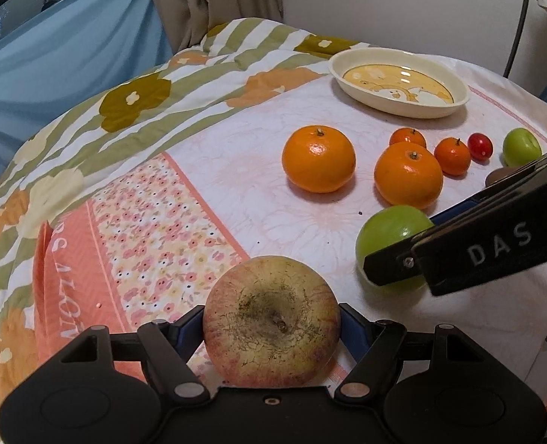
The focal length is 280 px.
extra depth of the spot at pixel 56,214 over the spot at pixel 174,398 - 508 mm
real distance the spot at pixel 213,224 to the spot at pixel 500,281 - 244 mm
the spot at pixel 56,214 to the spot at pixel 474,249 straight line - 788 mm
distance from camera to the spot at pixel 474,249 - 65 mm
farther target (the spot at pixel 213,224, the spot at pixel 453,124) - the spot at pixel 453,124
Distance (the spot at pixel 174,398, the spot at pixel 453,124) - 379 mm
